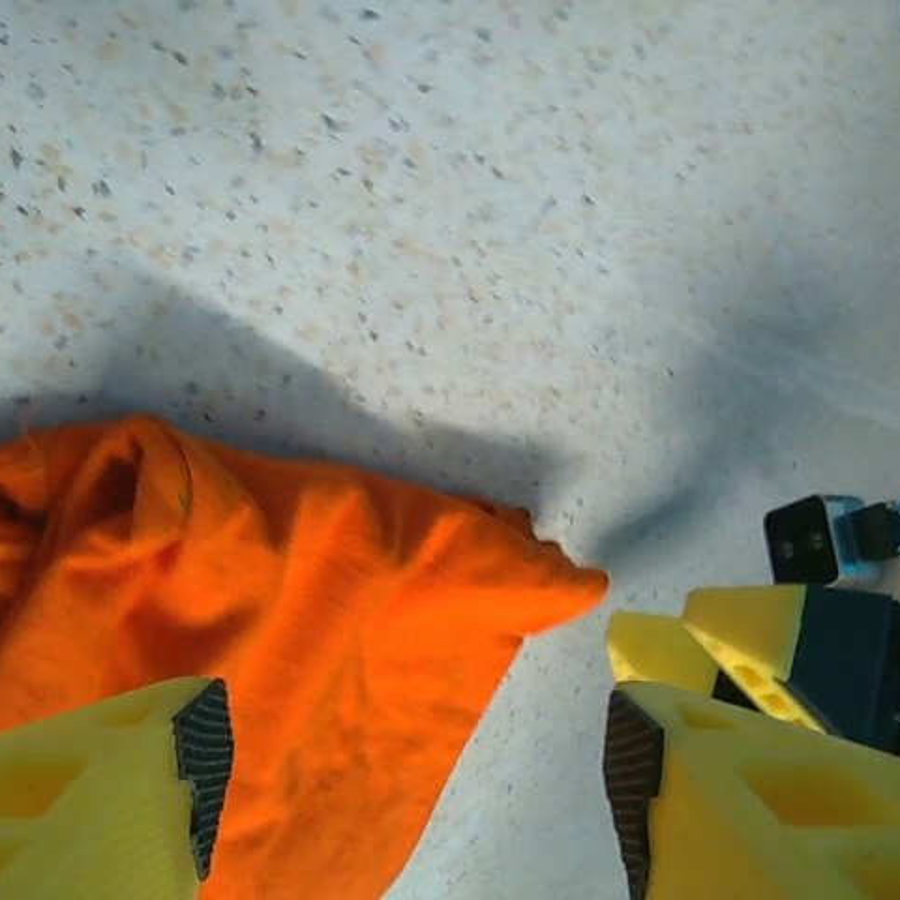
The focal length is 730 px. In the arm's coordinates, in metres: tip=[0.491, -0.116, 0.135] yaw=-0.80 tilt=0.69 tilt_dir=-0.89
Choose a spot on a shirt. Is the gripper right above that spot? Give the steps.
Shirt: pixel (179, 600)
Going straight down, the gripper lands at: (143, 444)
Error right in the image ≈ -0.002 m
Error up in the image ≈ -0.036 m
Image right, in the arm's axes = (cos(yaw), sin(yaw)) = (cos(-0.80), sin(-0.80)) = (0.697, -0.717)
Image up, in the arm's axes = (-sin(yaw), cos(yaw)) = (0.717, 0.697)
Move = error right × image right + error up × image up = -0.002 × (0.697, -0.717) + (-0.036) × (0.717, 0.697) = (-0.027, -0.024) m
Goal = tip + move = (0.491, -0.116) + (-0.027, -0.024) = (0.464, -0.140) m
Distance to move = √((-0.027)² + (-0.024)²) = 0.036 m
Lined up (within 0.02 m)? 0.036 ≥ 0.02, so no
